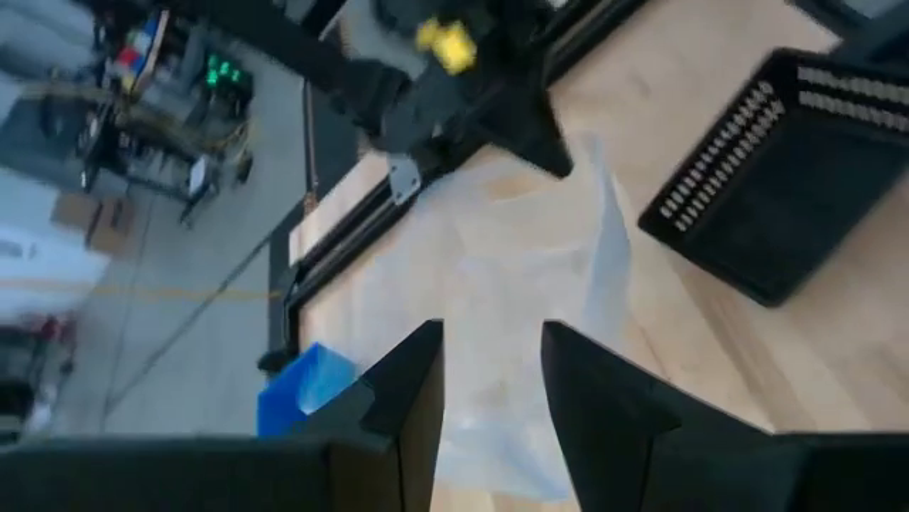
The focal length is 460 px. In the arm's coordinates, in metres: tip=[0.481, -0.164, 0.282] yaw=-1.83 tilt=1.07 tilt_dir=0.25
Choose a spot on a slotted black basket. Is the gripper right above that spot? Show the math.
Slotted black basket: at (797, 161)
Spot straight below the gripper: (768, 450)
Offset right in the picture ≈ 0.076 m
Offset up in the picture ≈ 0.184 m
Picture right, in the arm's axes = (cos(yaw), sin(yaw)) = (cos(-1.83), sin(-1.83)) = (-0.256, -0.967)
Picture up, in the arm's axes = (-sin(yaw), cos(yaw)) = (0.967, -0.256)
Move = offset right · picture right + offset up · picture up = 0.076 · (-0.256, -0.967) + 0.184 · (0.967, -0.256) = (0.158, -0.121) m
Goal = tip + move = (0.481, -0.164) + (0.158, -0.121) = (0.639, -0.285) m
Length of the move = √(0.158² + (-0.121)²) = 0.199 m
Lined up (within 0.02 m)? 0.199 ≥ 0.02, so no
